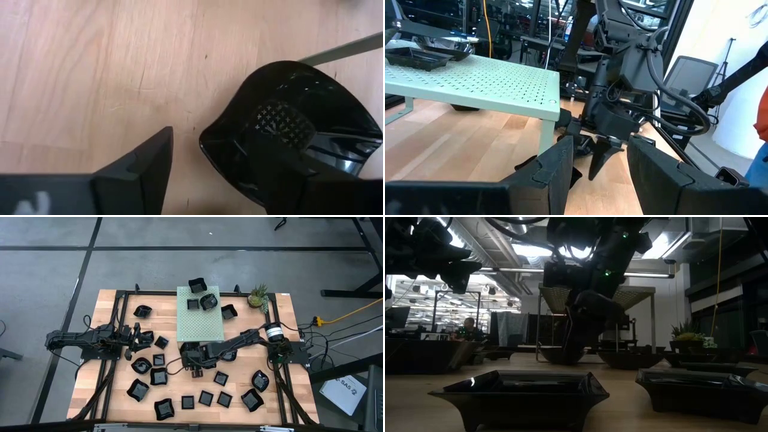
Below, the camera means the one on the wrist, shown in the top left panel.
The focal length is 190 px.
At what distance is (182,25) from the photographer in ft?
0.413

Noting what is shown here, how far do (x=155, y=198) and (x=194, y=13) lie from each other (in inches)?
4.41

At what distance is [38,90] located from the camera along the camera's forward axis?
10.8 centimetres

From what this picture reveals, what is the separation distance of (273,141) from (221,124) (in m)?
0.031

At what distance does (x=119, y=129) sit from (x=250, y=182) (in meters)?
0.080

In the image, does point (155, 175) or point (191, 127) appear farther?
point (191, 127)

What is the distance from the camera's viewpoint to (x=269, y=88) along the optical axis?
11.3 centimetres

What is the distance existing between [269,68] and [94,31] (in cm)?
10.7

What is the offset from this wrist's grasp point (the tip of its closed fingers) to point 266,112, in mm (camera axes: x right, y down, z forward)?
(32, -16, 2)

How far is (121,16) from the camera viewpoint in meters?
0.118

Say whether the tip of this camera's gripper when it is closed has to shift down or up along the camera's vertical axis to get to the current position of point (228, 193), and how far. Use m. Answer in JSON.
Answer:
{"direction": "down", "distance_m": 0.038}

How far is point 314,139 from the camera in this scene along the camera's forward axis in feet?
0.370

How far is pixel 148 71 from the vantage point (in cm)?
12.0

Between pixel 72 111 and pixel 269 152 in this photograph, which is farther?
pixel 72 111

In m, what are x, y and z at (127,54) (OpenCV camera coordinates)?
(-0.039, -0.032, 0.118)

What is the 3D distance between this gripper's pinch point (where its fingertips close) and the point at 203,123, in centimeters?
1.9

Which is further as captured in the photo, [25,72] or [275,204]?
[25,72]

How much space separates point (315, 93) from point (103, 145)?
129mm

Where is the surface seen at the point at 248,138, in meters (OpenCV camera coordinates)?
(0.030, 0.016, 0.101)

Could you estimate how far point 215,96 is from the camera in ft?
0.421

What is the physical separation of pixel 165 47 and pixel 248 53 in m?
0.057

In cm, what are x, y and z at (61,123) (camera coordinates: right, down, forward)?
(-7.4, 0.9, 11.0)

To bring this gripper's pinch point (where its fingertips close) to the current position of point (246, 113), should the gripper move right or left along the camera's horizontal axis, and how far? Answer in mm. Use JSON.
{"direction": "right", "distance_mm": 20}

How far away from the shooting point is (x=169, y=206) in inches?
4.72

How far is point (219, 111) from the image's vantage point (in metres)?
0.128
